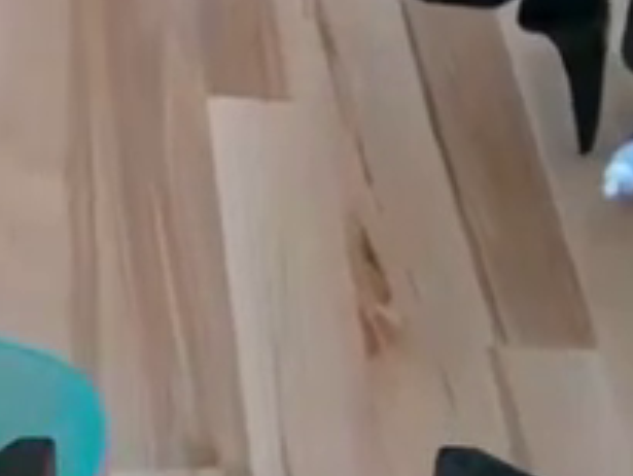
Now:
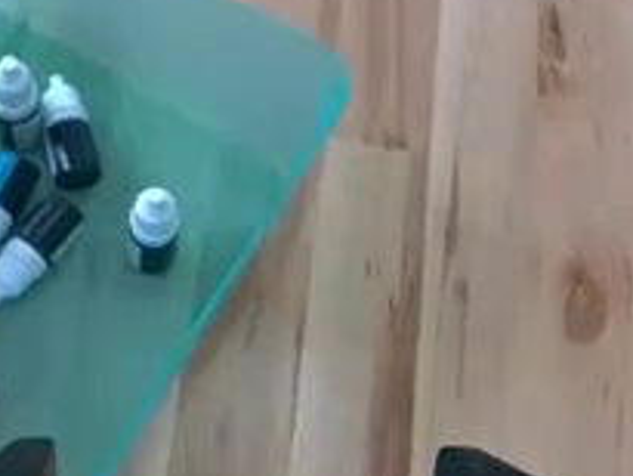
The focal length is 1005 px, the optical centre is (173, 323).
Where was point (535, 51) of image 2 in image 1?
[353, 291]
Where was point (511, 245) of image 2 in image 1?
out of view
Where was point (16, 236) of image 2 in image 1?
out of view
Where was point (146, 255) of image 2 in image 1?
out of view
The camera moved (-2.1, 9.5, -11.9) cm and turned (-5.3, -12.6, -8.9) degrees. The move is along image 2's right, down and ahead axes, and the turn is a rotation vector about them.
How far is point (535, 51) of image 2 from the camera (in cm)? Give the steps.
Same point in image 1: (353, 291)
Lens distortion: small
Corrected for the turn = (353, 291) rotated by (5.3, 12.6, 8.9) degrees = (606, 241)
Parallax in y = 241 - 51 = 190 px
Pixels from centre = 241 - 323 = -82 px
Depth = (focal length × move down - pixels from centre × move ahead) / parallax = (1005 × 9.5 - (-82) × (-11.9)) / 190 = (9547.5 - 975.8) / 190 = 8571.7 / 190 = 45.1 cm
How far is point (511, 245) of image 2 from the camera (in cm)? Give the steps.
Same point in image 1: out of view, so can't triangulate
Depth by eye ≈ 40.5 cm
